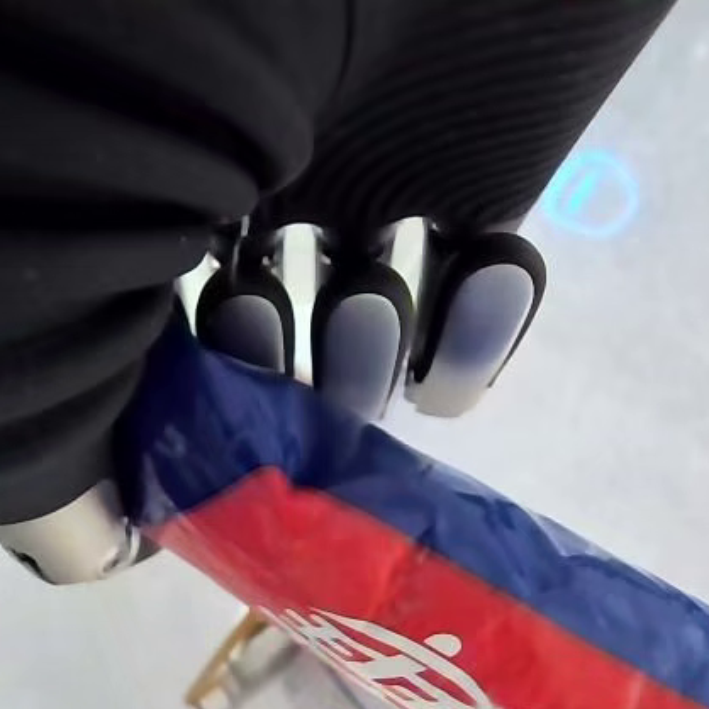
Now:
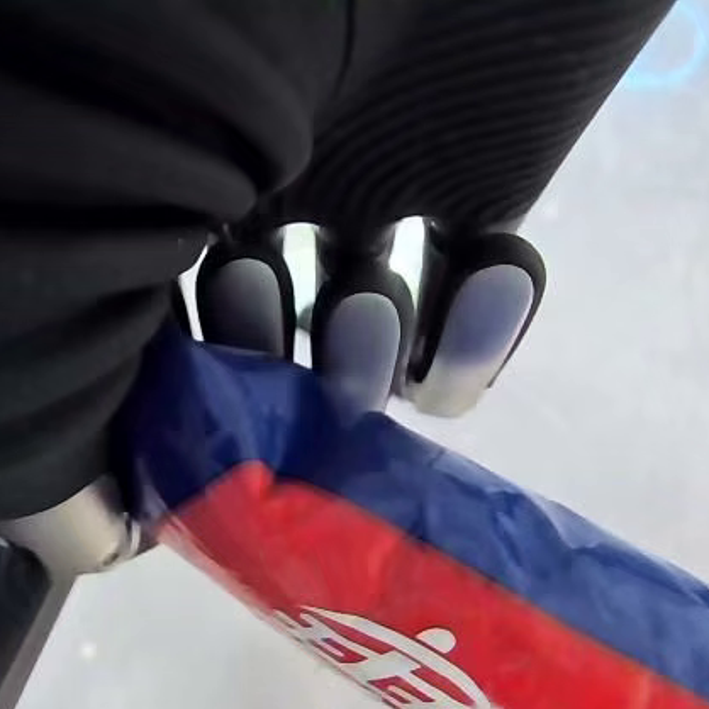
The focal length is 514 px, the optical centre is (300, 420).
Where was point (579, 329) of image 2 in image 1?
[491, 436]
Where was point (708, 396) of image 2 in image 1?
[593, 517]
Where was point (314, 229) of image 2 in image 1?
on the gripper
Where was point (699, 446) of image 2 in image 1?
hidden
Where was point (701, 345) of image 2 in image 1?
[591, 470]
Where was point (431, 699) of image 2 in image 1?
on the gripper
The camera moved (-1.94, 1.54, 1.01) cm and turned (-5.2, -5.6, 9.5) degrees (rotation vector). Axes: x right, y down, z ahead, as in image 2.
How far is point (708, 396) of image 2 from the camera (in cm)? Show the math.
Match in image 1: (593, 517)
Lens distortion: small
Without the rotation = (593, 517) rotated by (5.2, 5.6, -9.5) degrees = (670, 418)
Disparity in x = 670 - 708 = -38 px
Pixels from centre = 670 - 300 = 370 px
Depth = (focal length * move right - pixels from centre * move ahead) / disparity = (514 * (-1.94) - 370 * 1.01) / (-38) = (-997.16 - 373.7) / (-38) = -1370.86 / (-38) = 36.1 cm
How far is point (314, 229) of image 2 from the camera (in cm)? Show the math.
Match in image 1: it moves with the camera, so can't triangulate
Depth: about 8.6 cm
